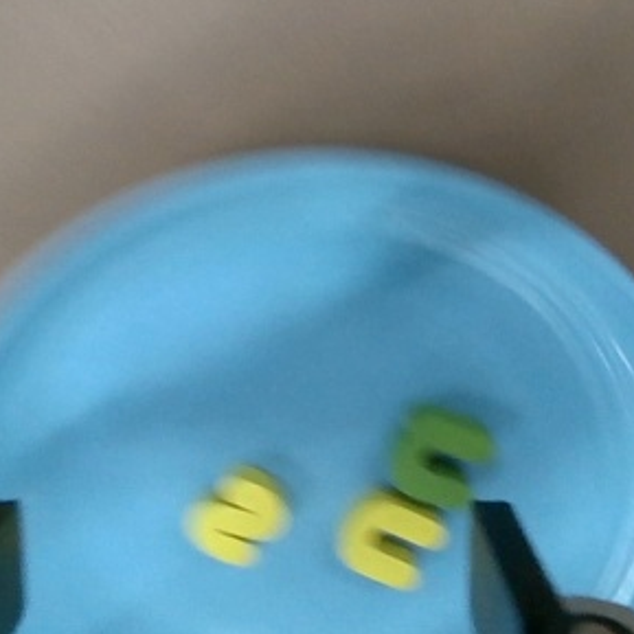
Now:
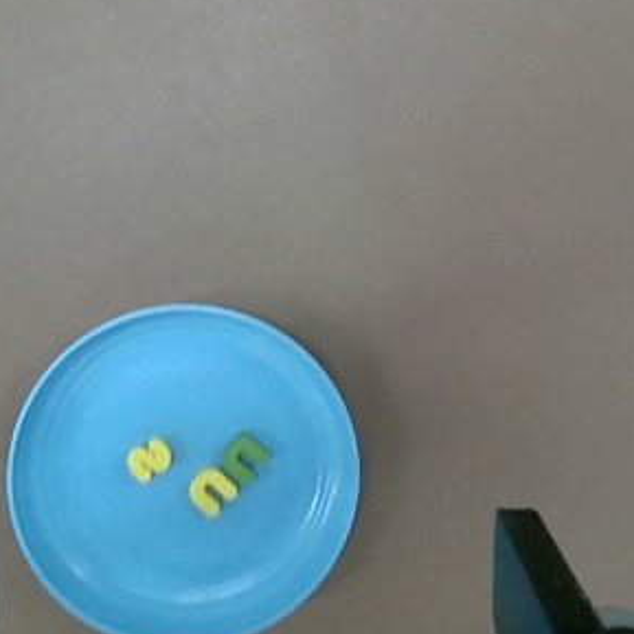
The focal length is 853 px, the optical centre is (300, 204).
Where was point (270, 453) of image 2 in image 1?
[490, 431]
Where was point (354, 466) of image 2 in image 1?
out of view
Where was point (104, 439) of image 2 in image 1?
[132, 506]
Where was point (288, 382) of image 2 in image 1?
[489, 275]
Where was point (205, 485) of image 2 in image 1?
[369, 535]
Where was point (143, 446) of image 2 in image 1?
[217, 499]
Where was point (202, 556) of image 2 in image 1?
out of view
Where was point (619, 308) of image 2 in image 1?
out of view
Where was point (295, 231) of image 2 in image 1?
out of view
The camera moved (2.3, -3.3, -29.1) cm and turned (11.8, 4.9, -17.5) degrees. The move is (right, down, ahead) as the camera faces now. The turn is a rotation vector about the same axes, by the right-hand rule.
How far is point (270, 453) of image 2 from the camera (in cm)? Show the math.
In image 1: (490, 431)
Lens distortion: small
With the camera's turn undone = (490, 431) rotated by (-11.8, -4.9, 17.5) degrees = (318, 667)
Disparity in y = 667 - 453 = 214 px
Pixels from centre = 667 - 204 = 463 px
Depth = (focal length * move down - pixels from centre * move ahead) / disparity = (853 * (-3.3) - 463 * (-29.1)) / 214 = (-2814.9 - (-13473.3)) / 214 = 10658.4 / 214 = 49.8 cm
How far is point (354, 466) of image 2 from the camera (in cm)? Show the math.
In image 1: out of view, so can't triangulate
Estimated depth: about 48.4 cm
